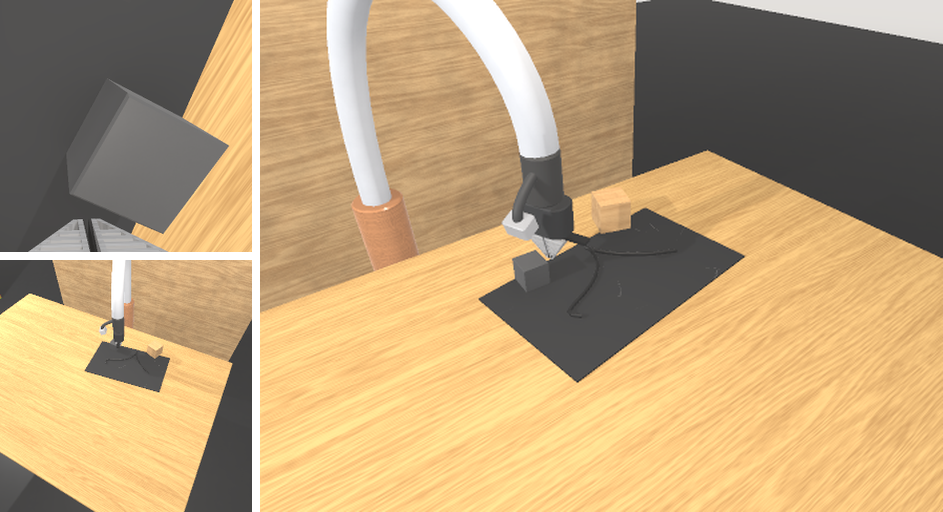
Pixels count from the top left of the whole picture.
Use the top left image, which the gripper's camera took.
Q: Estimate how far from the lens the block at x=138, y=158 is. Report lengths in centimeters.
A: 9.2
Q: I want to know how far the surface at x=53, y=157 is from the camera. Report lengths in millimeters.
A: 126
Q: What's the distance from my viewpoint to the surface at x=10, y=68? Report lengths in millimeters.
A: 110
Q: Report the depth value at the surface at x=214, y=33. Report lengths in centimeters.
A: 12.8
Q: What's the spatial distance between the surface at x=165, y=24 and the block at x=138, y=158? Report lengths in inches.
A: 2.4
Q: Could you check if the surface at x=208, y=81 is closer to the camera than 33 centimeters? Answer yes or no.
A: Yes
